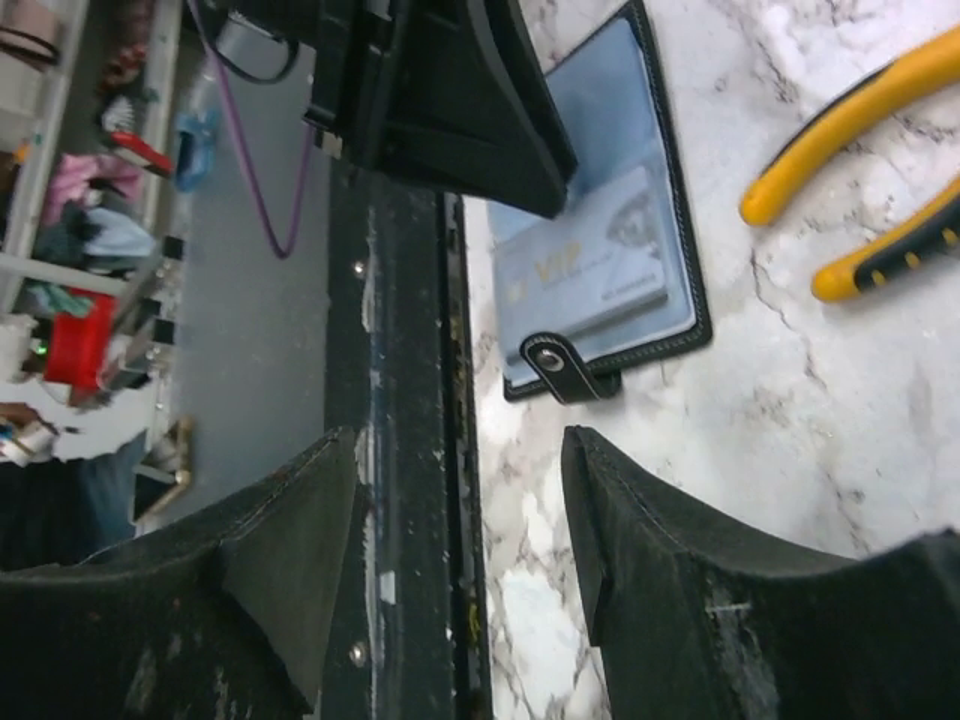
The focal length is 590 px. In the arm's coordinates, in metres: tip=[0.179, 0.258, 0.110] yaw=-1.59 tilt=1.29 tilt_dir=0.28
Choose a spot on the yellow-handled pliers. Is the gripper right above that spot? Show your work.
Yellow-handled pliers: pixel (927, 68)
Going straight down, the gripper lands at: (668, 470)
Error right in the picture ≈ 0.102 m
Error up in the picture ≈ 0.101 m
Picture right, in the arm's axes = (cos(yaw), sin(yaw)) = (cos(-1.59), sin(-1.59)) = (-0.019, -1.000)
Picture up, in the arm's axes = (-sin(yaw), cos(yaw)) = (1.000, -0.019)
Move = error right × picture right + error up × picture up = 0.102 × (-0.019, -1.000) + 0.101 × (1.000, -0.019) = (0.099, -0.104) m
Target = tip + move = (0.179, 0.258) + (0.099, -0.104) = (0.278, 0.154) m
Distance to move = √(0.099² + (-0.104)²) = 0.144 m
Lined up (within 0.02 m)? 0.144 ≥ 0.02, so no
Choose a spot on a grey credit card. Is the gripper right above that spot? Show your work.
Grey credit card: pixel (581, 269)
Going straight down, the gripper lands at: (668, 470)
Error right in the picture ≈ -0.024 m
Error up in the picture ≈ 0.086 m
Picture right, in the arm's axes = (cos(yaw), sin(yaw)) = (cos(-1.59), sin(-1.59)) = (-0.019, -1.000)
Picture up, in the arm's axes = (-sin(yaw), cos(yaw)) = (1.000, -0.019)
Move = error right × picture right + error up × picture up = -0.024 × (-0.019, -1.000) + 0.086 × (1.000, -0.019) = (0.086, 0.022) m
Target = tip + move = (0.179, 0.258) + (0.086, 0.022) = (0.265, 0.280) m
Distance to move = √(0.086² + 0.022²) = 0.089 m
Lined up (within 0.02 m)? 0.089 ≥ 0.02, so no
